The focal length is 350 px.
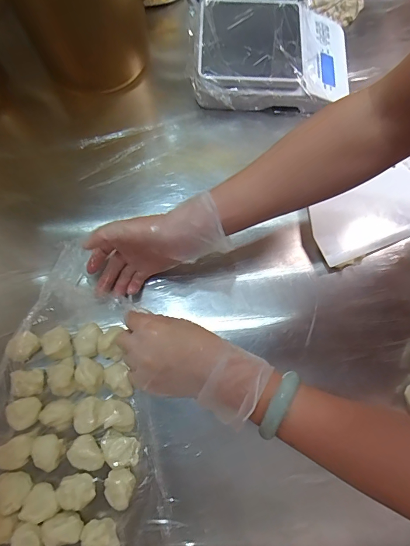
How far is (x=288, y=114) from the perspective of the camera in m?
0.504

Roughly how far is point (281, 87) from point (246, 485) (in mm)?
949

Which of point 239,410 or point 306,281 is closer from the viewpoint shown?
point 239,410

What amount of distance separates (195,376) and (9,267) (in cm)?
30.1

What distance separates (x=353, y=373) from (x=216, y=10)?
53.9 centimetres

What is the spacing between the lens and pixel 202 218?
0.353 meters

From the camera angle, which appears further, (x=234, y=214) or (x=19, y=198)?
(x=19, y=198)

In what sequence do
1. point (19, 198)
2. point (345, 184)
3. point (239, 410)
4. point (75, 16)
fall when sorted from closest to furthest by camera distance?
1. point (239, 410)
2. point (345, 184)
3. point (19, 198)
4. point (75, 16)

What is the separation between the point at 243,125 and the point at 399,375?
1.316 ft

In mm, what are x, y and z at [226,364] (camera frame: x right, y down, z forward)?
(19, 82, 308)

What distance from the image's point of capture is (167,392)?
31.5cm

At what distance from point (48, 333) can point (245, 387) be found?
241mm

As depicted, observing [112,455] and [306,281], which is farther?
[306,281]

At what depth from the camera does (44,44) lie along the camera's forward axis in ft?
2.473

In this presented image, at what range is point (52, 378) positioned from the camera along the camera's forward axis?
38.8cm

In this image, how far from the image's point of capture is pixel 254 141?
1.690ft

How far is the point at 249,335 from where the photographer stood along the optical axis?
42.7 centimetres

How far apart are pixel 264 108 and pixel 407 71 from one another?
250mm

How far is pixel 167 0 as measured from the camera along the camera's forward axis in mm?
587

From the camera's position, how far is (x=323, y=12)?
1.855ft

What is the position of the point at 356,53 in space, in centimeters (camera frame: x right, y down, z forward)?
(25.0, -36.2, 58.6)

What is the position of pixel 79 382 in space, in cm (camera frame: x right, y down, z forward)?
(-14.0, 12.3, 38.1)

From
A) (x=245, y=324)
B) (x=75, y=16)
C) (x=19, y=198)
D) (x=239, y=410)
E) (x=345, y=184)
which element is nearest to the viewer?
(x=239, y=410)
